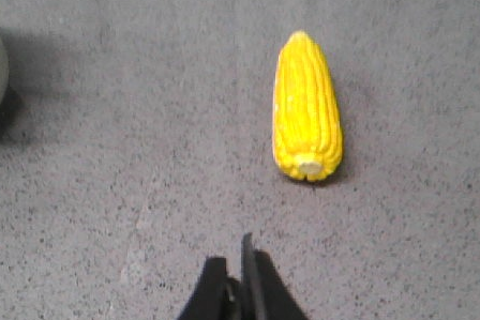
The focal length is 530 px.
L/R of the corn at (308, 132) w.r.t. gripper:
Right
the corn at (308, 132) forward distance from tips along the gripper's axis:
26 centimetres
